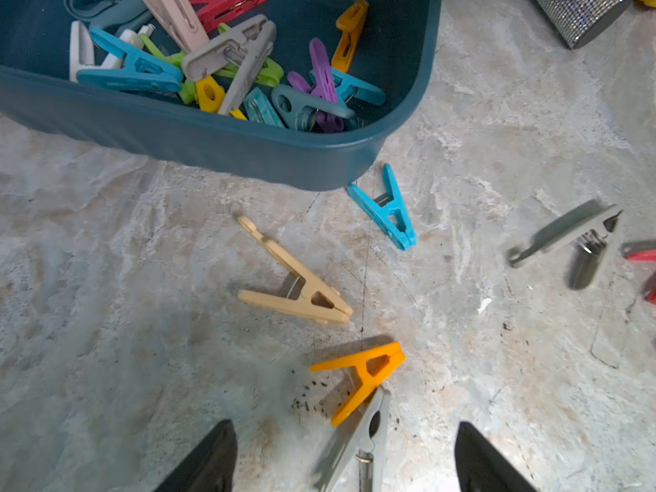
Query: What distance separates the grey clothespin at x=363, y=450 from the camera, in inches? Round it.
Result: About 6in
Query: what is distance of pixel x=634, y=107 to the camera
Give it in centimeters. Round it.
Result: About 21cm
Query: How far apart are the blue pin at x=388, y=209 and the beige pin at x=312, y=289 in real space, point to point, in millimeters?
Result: About 61mm
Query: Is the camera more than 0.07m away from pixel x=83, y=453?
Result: Yes
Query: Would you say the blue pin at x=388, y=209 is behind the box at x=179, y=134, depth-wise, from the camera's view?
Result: Yes
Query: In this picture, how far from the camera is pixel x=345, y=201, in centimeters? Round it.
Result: About 18cm
